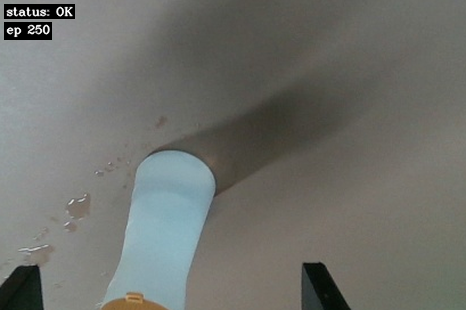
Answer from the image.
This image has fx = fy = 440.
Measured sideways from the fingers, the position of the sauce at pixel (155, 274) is 0.6 in left.
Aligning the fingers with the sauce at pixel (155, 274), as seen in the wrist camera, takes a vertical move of 2.0 in down.
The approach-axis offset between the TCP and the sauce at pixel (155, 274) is 3.7 in.
